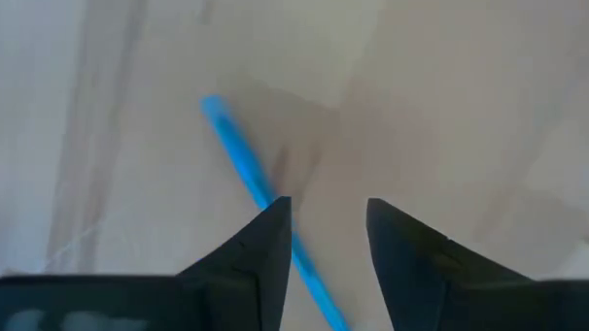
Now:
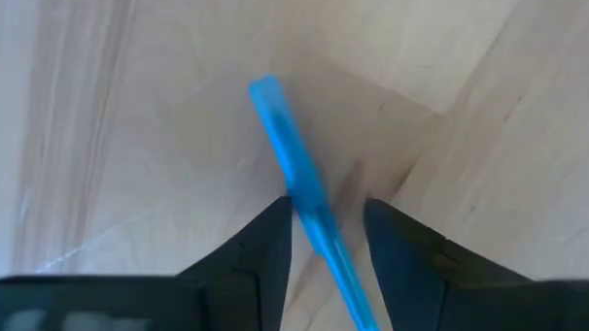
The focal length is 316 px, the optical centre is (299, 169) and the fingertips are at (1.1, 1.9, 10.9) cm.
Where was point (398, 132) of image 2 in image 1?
[306, 124]
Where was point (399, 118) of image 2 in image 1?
[305, 115]
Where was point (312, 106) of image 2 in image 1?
[248, 112]
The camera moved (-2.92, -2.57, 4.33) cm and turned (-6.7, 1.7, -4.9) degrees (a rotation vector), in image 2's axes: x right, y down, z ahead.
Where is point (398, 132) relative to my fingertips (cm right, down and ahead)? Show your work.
Same point in image 1: (306, 124)
Lens distortion: small
With the camera's turn undone = (306, 124) rotated by (6.7, -1.7, 4.9) degrees = (302, 86)
Disparity in x = 302 - 398 = -96 px
Pixels from centre = 302 - 299 = 3 px
Depth = (focal length * move right - pixels from centre * move ahead) / disparity = (316 * (-2.92) - 3 * 4.33) / (-96) = (-922.72 - 12.99) / (-96) = -935.71 / (-96) = 9.7 cm
Right of the camera = (x - centre x) * depth / focal length = (398 - 299) * 9.7 / 316 = 3.0 cm
Down from the camera = (y - centre y) * depth / focal length = (132 - 169) * 9.7 / 316 = -1.1 cm
From the fingertips = (right, down, depth) - fingertips = (3.0, -1.1, 9.7) - (1.1, 1.9, 10.9) = (1.9, -3.0, -1.2) cm
Would closing now pinch that exact spot? no
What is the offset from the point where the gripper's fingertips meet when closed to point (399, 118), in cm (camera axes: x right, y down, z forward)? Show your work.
Same point in image 1: (305, 115)
Lens distortion: small
With the camera's turn undone = (305, 115) rotated by (6.7, -1.7, 4.9) degrees = (302, 76)
Disparity in x = 302 - 399 = -97 px
Pixels from centre = 302 - 299 = 3 px
Depth = (focal length * move right - pixels from centre * move ahead) / disparity = (316 * (-2.92) - 3 * 4.33) / (-97) = (-922.72 - 12.99) / (-97) = -935.71 / (-97) = 9.6 cm
Right of the camera = (x - centre x) * depth / focal length = (399 - 299) * 9.6 / 316 = 3.0 cm
Down from the camera = (y - centre y) * depth / focal length = (118 - 169) * 9.6 / 316 = -1.5 cm
From the fingertips = (right, down, depth) - fingertips = (3.0, -1.5, 9.6) - (1.1, 1.9, 10.9) = (1.9, -3.4, -1.3) cm
Would closing now pinch that exact spot? no
